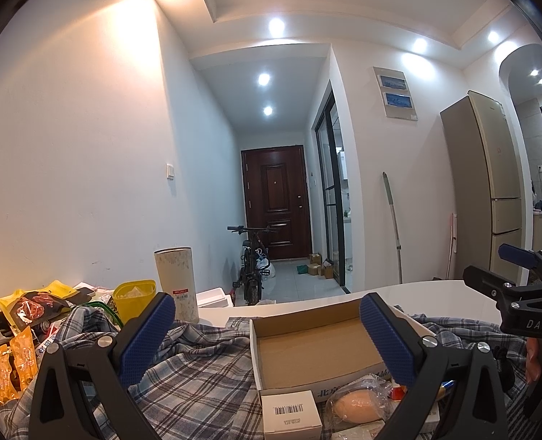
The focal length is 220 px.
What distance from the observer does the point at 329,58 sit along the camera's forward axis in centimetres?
162.4

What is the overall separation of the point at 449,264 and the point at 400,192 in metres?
0.815

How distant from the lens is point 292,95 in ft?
8.604

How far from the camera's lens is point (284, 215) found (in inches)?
168.44

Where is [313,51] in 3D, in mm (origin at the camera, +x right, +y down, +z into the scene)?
(394, -1555, 1579)

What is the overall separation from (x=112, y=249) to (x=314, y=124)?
10.160 feet

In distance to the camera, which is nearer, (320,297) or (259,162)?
(320,297)

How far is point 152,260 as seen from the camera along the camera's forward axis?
3.380ft

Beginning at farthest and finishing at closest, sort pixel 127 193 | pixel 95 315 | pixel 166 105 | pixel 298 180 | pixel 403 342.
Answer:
pixel 298 180
pixel 166 105
pixel 127 193
pixel 95 315
pixel 403 342

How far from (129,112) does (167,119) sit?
443 millimetres

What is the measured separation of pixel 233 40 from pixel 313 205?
3029mm

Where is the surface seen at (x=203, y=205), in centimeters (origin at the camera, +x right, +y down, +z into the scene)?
(-60.7, -13.7, 194.7)

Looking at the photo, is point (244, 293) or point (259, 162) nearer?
point (244, 293)

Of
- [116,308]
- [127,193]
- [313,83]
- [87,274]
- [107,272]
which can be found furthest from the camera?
[313,83]

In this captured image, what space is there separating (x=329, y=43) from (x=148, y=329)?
2.199 m

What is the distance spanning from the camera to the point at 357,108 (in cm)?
147.0

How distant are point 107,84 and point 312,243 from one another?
4048mm

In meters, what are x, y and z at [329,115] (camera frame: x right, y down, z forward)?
(0.739, -1.321, 2.506)

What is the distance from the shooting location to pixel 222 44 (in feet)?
4.896

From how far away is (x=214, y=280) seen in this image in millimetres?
2030

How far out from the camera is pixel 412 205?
1.467m

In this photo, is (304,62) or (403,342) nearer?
(403,342)

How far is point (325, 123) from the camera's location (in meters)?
2.653
